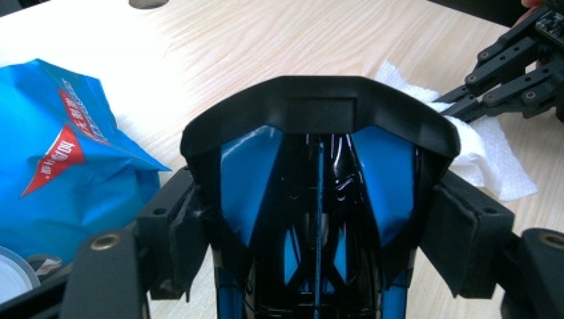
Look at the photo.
Of the pair pixel (389, 223) and pixel (36, 259), the one farther out is pixel (36, 259).
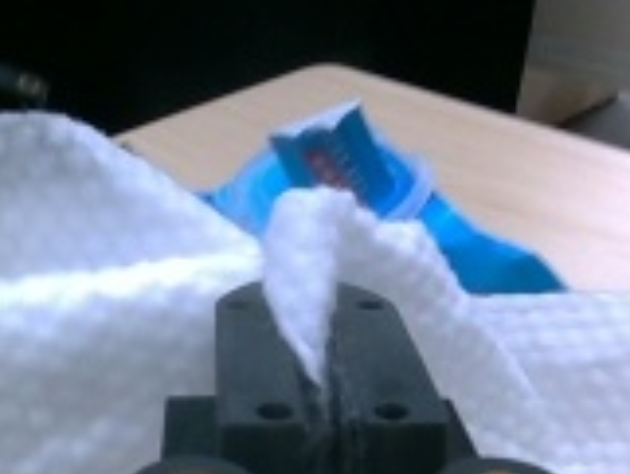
Of the pair pixel (369, 350) and pixel (135, 135), the one farther out is pixel (135, 135).
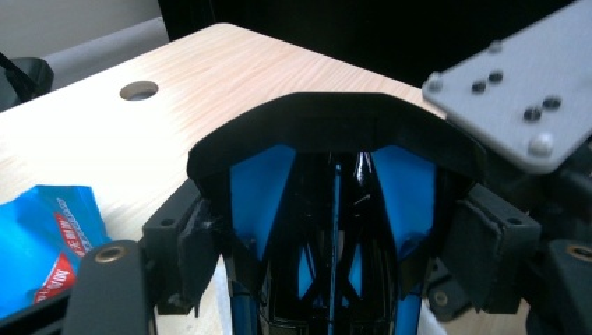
Of the pair pixel (472, 60) and pixel (327, 282), the one farther out is pixel (472, 60).
